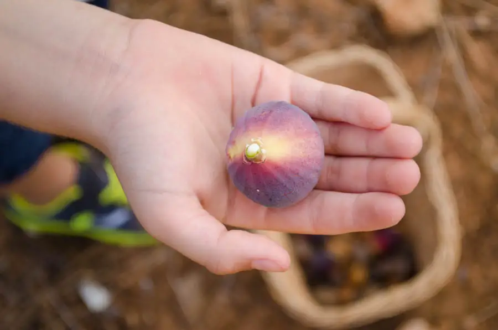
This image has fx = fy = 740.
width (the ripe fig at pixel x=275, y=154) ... 4.2 cm
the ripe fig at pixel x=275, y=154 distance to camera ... 29.0 cm
